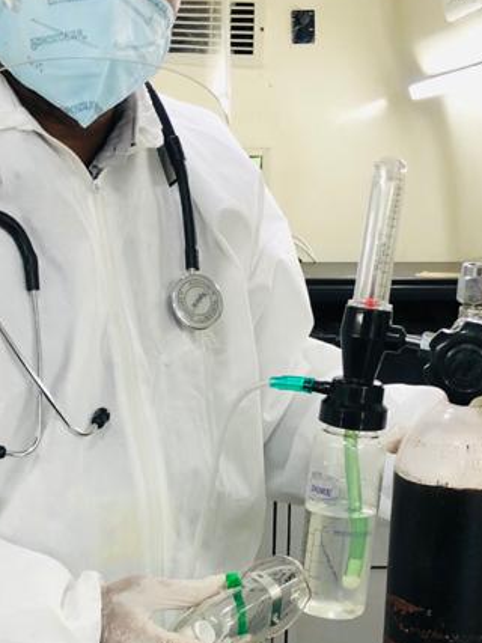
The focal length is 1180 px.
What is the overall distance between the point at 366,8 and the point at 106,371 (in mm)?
1889

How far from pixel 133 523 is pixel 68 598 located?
0.60 feet

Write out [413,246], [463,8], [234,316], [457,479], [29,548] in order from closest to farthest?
[457,479] < [29,548] < [234,316] < [463,8] < [413,246]

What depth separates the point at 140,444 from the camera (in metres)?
1.37

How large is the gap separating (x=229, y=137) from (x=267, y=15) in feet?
4.44

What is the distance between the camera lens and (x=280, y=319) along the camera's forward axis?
1.69 metres

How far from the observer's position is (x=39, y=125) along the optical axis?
1.41 metres

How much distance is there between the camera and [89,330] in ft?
4.49

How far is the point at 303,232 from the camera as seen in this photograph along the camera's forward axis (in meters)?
3.06

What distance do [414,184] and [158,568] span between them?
1.86 m

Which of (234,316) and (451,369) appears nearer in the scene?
(451,369)

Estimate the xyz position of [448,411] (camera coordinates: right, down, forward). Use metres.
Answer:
(0.20, 0.09, 1.12)

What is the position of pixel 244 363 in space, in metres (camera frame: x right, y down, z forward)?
(0.00, 0.06, 1.52)

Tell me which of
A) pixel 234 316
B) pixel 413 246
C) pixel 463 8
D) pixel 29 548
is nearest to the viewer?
pixel 29 548

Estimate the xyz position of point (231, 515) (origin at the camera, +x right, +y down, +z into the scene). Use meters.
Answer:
(-0.01, 0.25, 1.51)

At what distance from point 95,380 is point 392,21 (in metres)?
1.89

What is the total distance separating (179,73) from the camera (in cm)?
156

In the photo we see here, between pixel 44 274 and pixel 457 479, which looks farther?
pixel 44 274

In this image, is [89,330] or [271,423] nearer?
[89,330]

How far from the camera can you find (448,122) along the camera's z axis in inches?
113

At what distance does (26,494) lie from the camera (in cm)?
131

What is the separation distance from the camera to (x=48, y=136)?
1400 millimetres

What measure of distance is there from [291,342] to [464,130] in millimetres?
1237
